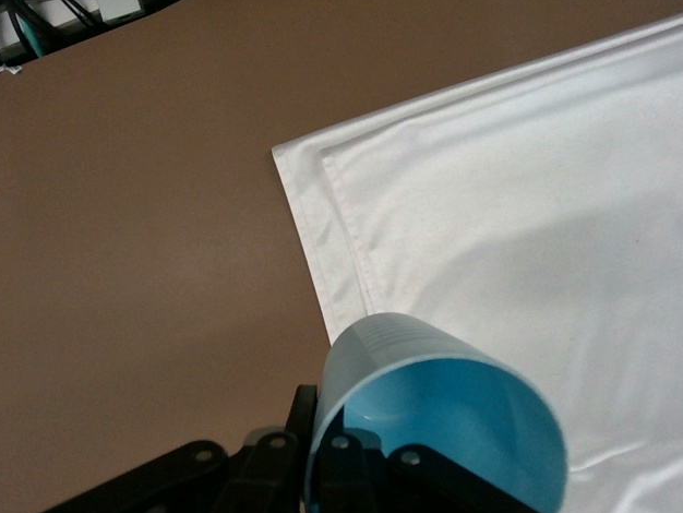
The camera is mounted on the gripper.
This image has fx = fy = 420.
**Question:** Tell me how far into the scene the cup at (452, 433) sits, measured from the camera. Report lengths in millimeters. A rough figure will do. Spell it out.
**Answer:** one hundred eighty-eight millimetres

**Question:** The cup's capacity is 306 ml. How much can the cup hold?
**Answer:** The cup can hold 306 ml.

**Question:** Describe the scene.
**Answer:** A black gripper holds a cup with a blue inside and a pale outside over a brown surface. A white cloth lies on the right, and some cables are partly visible in the top left corner.

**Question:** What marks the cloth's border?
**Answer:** A stitched hem line runs along inside its edges.

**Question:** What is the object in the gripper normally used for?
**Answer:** It is a cup, normally used for holding drinks.

